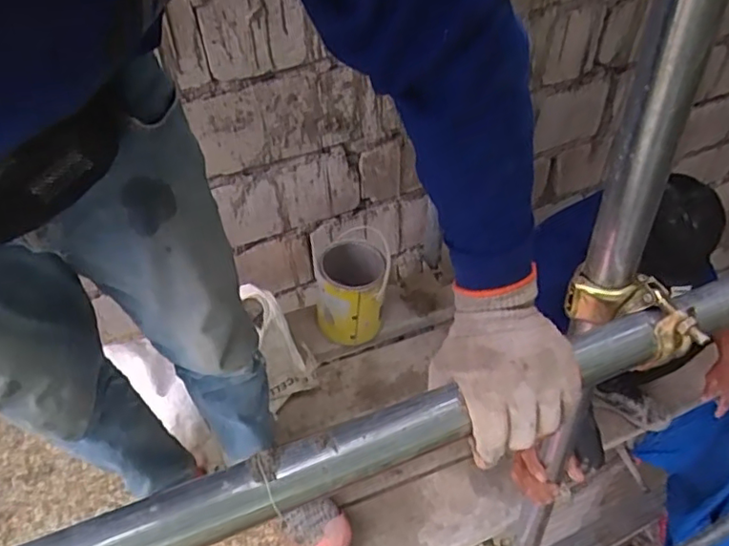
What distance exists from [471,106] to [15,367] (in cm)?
56.3

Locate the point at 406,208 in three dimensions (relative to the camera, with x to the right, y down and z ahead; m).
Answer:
(0.118, -0.180, 1.626)

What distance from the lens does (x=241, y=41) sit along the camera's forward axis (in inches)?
44.63

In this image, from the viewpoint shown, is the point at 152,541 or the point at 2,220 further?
the point at 2,220

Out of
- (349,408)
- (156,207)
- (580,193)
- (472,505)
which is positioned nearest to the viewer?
(156,207)

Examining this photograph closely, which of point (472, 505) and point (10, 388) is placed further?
point (472, 505)

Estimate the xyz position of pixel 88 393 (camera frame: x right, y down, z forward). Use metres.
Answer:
(-0.346, 0.151, 0.730)

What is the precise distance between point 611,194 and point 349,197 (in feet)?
3.481

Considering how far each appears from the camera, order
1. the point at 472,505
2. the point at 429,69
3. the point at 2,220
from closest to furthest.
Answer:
the point at 429,69 < the point at 2,220 < the point at 472,505

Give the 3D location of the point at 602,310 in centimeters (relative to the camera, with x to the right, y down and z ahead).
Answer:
(23.5, 3.7, 57.5)

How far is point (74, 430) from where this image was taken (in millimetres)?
718

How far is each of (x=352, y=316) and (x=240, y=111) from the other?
0.502 m

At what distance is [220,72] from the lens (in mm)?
1161

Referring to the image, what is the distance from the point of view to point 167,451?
3.126ft

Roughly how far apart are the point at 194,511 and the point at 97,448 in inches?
19.54

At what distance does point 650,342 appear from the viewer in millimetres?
538

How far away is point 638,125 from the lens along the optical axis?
1.481 feet

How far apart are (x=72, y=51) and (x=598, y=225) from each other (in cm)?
44.2

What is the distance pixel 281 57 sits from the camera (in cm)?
118.8

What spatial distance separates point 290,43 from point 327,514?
2.984ft

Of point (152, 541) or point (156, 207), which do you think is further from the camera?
point (156, 207)

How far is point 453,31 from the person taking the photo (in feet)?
1.011

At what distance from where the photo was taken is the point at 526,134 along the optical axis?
40.1 cm
